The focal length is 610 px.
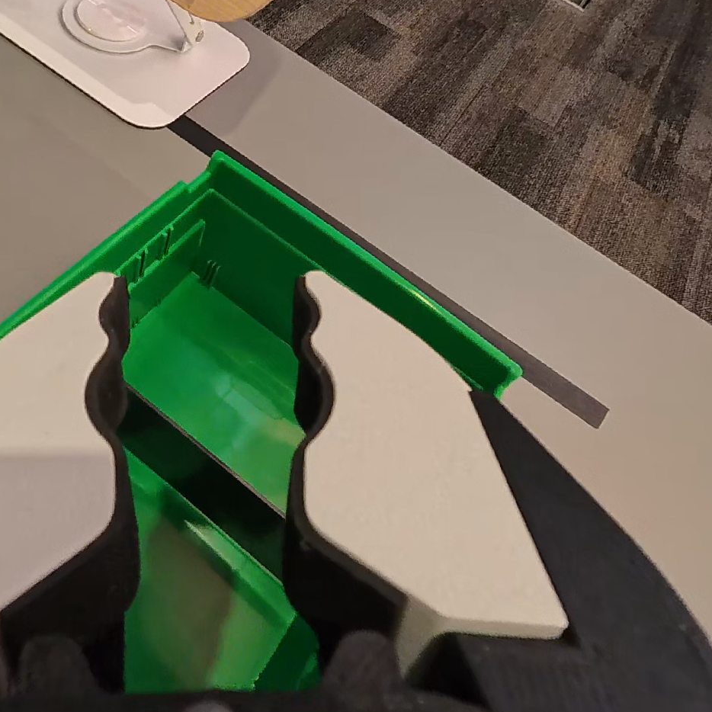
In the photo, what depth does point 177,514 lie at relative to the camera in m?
0.34

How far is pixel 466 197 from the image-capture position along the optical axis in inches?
22.72

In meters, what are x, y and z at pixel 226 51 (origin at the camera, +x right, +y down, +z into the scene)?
(-0.123, -0.284, 0.539)

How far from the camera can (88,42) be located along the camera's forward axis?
1.549 feet

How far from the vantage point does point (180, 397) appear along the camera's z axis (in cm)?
37.4

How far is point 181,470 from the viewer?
1.036ft

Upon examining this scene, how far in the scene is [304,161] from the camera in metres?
0.52

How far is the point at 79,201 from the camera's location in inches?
16.10

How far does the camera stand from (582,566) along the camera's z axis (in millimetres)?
77

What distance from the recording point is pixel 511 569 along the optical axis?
0.07m
